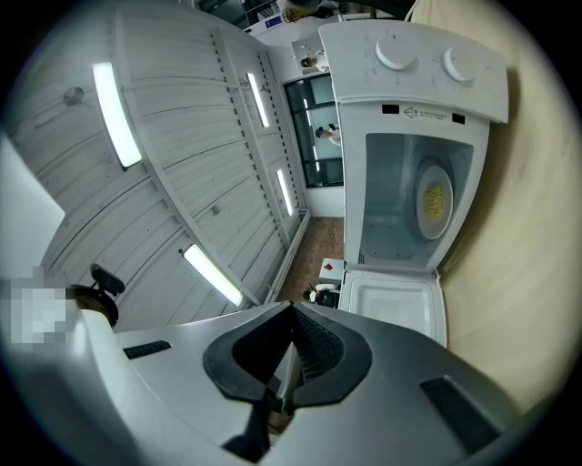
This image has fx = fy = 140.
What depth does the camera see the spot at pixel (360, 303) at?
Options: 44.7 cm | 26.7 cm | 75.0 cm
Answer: 26.7 cm
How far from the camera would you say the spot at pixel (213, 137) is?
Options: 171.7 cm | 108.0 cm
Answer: 171.7 cm
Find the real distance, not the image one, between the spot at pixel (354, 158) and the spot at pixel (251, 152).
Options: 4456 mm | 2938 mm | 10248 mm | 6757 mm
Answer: 2938 mm
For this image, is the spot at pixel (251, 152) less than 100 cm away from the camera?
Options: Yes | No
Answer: No
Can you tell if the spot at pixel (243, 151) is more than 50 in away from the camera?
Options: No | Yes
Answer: Yes
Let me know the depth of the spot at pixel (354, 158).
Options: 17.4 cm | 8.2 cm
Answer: 17.4 cm
